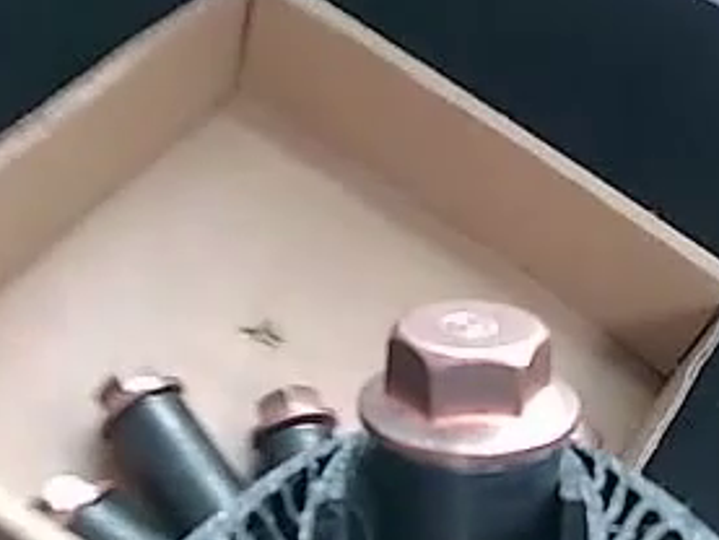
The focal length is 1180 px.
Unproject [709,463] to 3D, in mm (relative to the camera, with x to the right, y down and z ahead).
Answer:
(95, 53, 312)

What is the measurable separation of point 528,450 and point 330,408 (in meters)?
0.160

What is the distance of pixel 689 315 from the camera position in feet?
0.995

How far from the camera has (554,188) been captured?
0.999ft

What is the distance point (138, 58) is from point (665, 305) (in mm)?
148

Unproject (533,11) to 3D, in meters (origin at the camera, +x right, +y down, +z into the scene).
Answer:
(0.061, -0.090, 0.408)

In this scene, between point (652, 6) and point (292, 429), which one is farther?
point (652, 6)

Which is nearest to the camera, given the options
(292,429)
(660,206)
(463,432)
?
(463,432)

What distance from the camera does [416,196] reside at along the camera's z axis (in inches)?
13.28

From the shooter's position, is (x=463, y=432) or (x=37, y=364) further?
(x=37, y=364)

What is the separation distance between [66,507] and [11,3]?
0.170 m

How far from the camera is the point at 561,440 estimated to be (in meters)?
0.116

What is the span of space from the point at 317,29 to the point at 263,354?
3.47 inches

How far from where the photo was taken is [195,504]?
255mm

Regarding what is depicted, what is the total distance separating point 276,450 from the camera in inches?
10.54

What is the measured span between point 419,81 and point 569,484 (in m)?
0.203

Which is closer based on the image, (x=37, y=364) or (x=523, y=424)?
(x=523, y=424)

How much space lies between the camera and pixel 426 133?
0.320 metres

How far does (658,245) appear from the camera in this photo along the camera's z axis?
296 millimetres

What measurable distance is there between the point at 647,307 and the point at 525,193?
45 mm

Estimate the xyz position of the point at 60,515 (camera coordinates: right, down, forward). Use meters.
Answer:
(-0.060, 0.050, 0.248)

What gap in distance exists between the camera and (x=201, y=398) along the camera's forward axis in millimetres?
292

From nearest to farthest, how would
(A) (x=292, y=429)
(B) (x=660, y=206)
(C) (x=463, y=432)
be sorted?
(C) (x=463, y=432), (A) (x=292, y=429), (B) (x=660, y=206)
